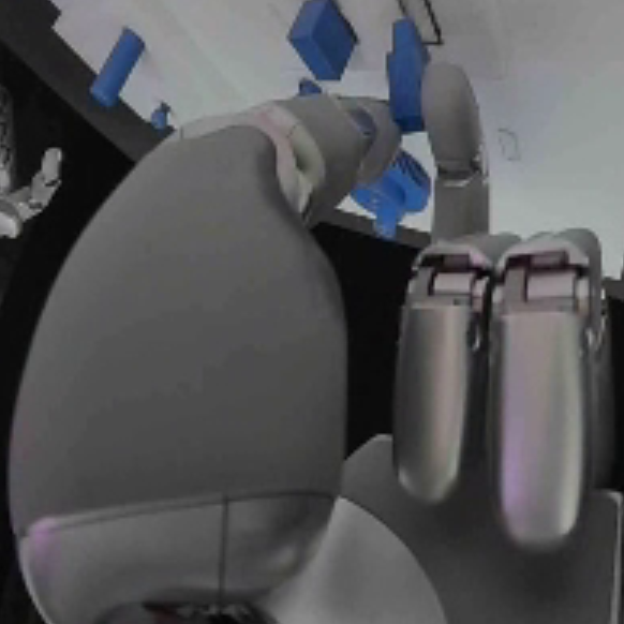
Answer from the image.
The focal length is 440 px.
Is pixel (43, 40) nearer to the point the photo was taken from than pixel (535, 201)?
no
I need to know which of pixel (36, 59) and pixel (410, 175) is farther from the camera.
pixel (36, 59)
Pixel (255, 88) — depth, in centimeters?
22.6 centimeters
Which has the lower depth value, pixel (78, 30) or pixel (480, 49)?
pixel (480, 49)
